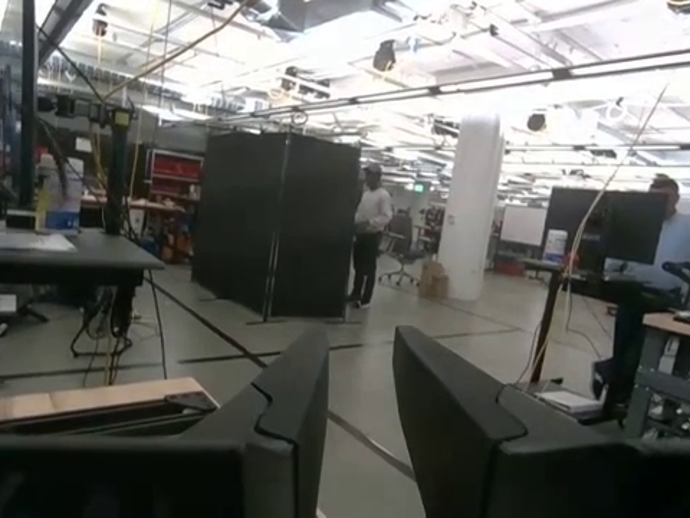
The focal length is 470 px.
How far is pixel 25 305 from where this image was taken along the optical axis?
341.8 centimetres

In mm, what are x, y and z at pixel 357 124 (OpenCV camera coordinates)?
(135, -1584, 5538)

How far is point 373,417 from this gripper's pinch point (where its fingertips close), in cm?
272.0

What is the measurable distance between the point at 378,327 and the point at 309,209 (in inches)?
52.36

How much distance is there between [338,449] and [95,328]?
1.906 metres

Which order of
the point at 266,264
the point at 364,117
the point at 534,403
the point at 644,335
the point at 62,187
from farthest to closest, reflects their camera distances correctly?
the point at 364,117, the point at 266,264, the point at 644,335, the point at 62,187, the point at 534,403

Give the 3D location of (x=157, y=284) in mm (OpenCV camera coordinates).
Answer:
(-1958, 262, 4756)

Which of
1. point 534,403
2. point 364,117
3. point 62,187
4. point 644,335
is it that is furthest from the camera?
point 364,117

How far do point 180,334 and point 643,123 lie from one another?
4.733 m

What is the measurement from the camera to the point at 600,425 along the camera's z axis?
2.776m

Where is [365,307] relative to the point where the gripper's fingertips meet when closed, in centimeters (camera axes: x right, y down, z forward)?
(21.4, 50.6, 501.7)

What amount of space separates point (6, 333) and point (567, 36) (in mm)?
4874

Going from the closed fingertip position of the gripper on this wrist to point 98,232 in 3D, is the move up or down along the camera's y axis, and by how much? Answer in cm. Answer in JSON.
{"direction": "up", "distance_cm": 9.9}

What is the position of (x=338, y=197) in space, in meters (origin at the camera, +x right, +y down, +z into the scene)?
(-0.064, -0.535, 4.119)

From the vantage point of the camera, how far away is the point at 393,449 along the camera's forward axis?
235.1cm

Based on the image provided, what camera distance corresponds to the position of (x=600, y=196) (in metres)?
2.812

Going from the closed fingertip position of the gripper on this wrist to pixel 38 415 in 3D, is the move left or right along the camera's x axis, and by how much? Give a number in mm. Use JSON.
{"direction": "left", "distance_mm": 408}

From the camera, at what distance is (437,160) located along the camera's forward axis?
18.842 feet

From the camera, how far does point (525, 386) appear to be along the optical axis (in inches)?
123.95

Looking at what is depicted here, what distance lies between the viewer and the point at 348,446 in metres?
2.312

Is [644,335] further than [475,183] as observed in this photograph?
No

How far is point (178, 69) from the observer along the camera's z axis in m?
4.978

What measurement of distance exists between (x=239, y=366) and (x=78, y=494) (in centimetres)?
318.7

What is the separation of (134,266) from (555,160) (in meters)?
5.085

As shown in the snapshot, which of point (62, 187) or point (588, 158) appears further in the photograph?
point (588, 158)

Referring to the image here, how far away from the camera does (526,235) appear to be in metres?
5.546

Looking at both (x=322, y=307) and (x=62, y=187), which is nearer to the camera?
(x=62, y=187)
